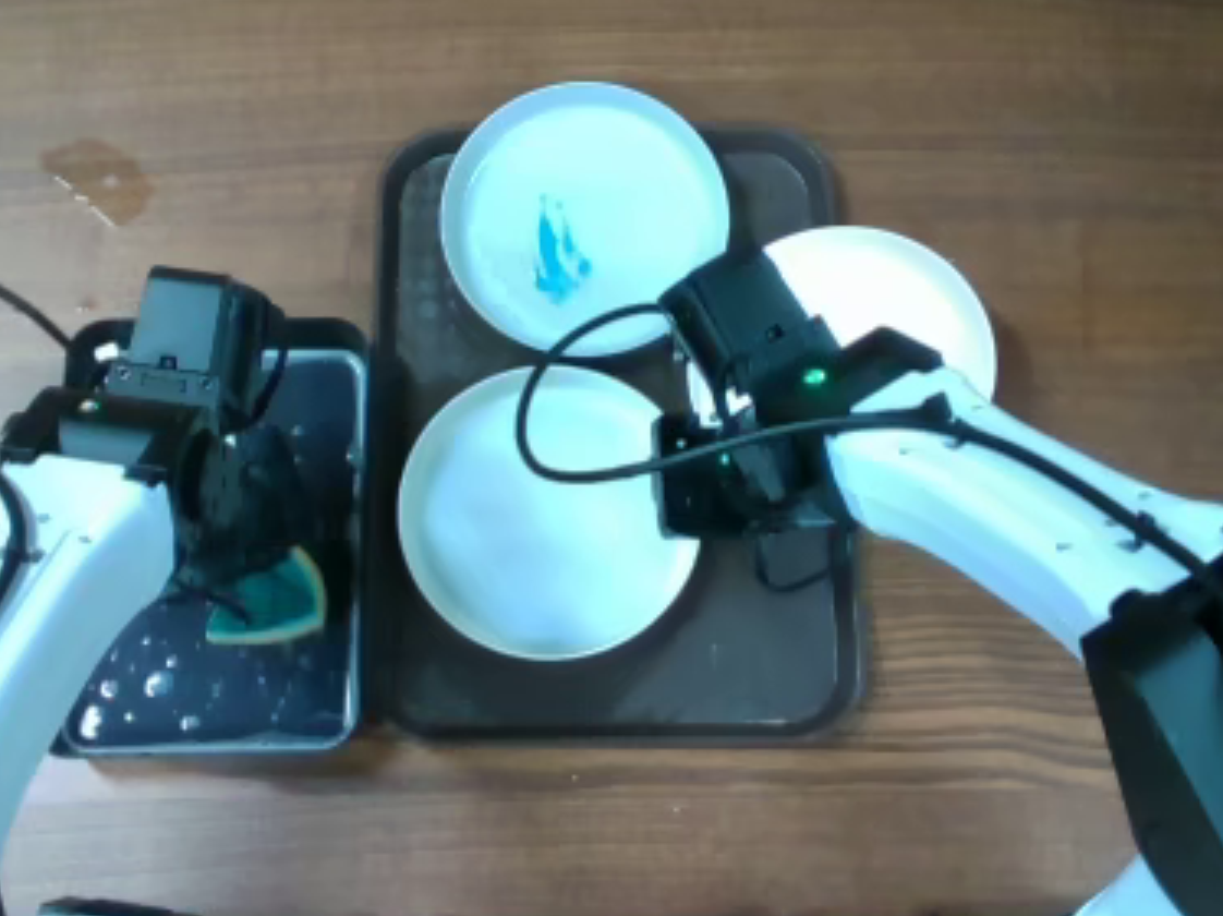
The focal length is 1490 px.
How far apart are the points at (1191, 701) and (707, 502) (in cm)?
38.0
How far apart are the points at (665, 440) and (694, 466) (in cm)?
2.1
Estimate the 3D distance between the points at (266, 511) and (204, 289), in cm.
15.0
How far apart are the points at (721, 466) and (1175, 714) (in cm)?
36.7
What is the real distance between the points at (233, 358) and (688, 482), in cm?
25.8
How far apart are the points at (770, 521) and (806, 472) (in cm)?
16.9
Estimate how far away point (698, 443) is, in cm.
81.6
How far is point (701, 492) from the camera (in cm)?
81.1
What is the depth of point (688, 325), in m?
0.735
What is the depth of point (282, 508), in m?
0.777
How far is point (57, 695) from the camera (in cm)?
52.0
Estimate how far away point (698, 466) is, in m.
0.813
